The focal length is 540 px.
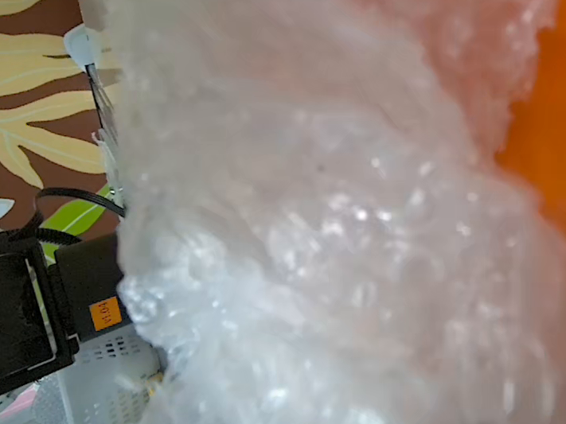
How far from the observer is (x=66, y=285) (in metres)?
0.43

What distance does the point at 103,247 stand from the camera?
0.45m

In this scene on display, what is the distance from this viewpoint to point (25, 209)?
72.7cm

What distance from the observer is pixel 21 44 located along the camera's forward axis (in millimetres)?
646

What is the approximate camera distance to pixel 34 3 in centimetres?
63.2

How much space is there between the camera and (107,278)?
17.43 inches

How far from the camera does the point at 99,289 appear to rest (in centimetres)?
43.9

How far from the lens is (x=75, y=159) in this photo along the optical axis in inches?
28.43

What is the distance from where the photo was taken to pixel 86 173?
0.73 meters
